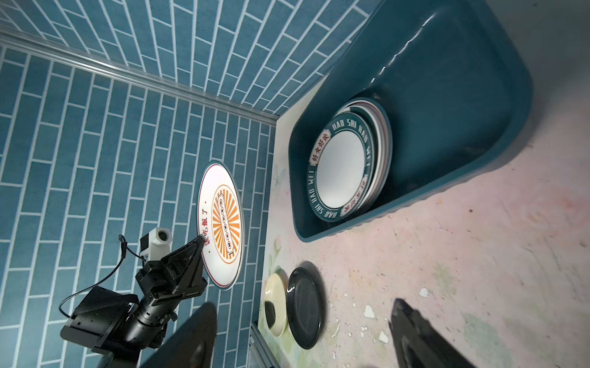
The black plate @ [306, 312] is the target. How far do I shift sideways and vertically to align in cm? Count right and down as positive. +1.8, +34.1
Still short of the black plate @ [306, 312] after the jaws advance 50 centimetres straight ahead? no
